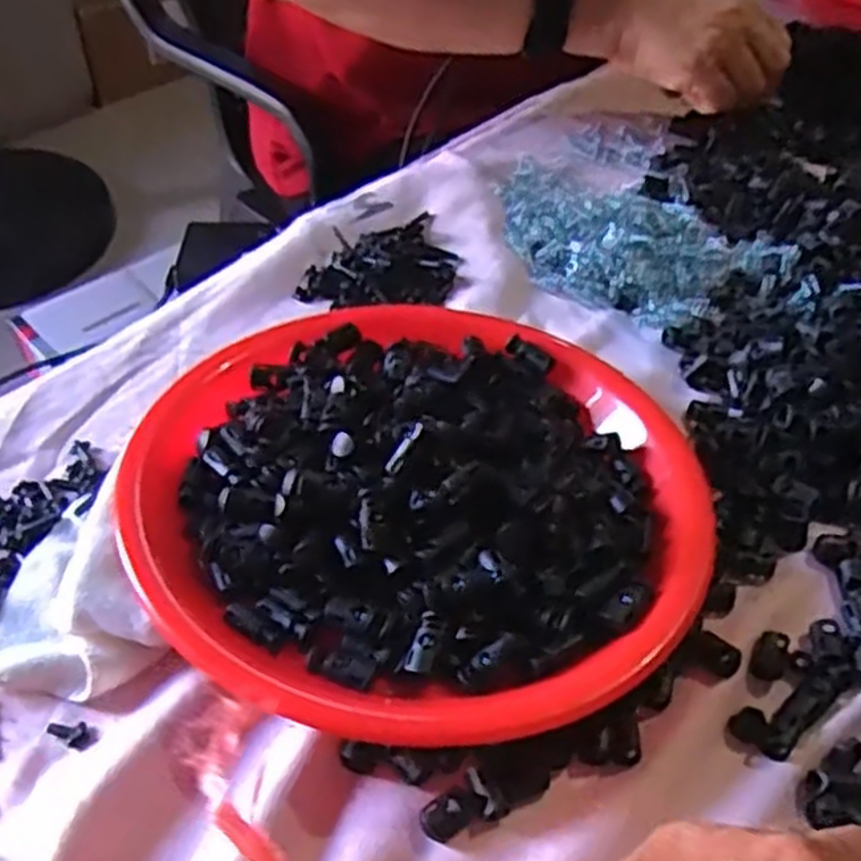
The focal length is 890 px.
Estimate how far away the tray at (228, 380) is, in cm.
40.6
